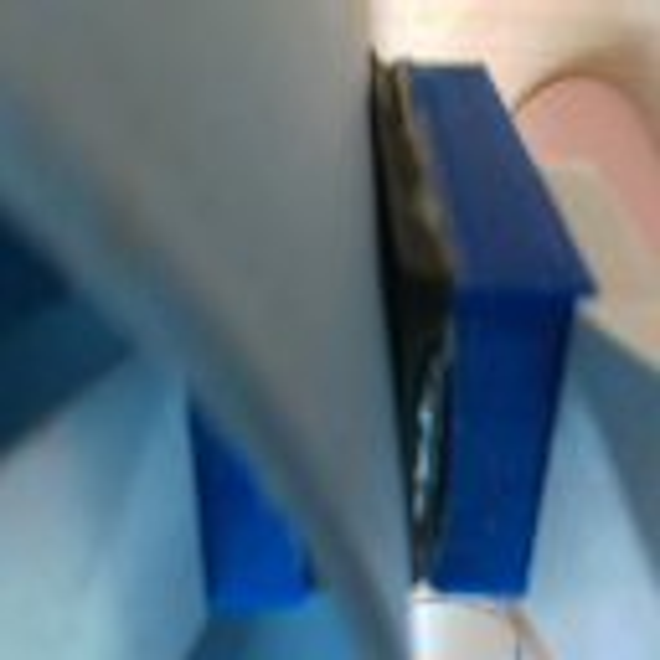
Estimate how far from the lens the spot at pixel x=611, y=126 is. 11.8 inches
How much is the distance from the spot at pixel x=600, y=85 to the spot at pixel x=626, y=100? 0.5 inches
What's the depth of the spot at pixel x=621, y=116 in this frame? 11.8 inches
In this picture, how far from the camera is the spot at pixel x=600, y=121? 11.8 inches
From the camera, how far is the spot at pixel x=626, y=100? 12.0 inches
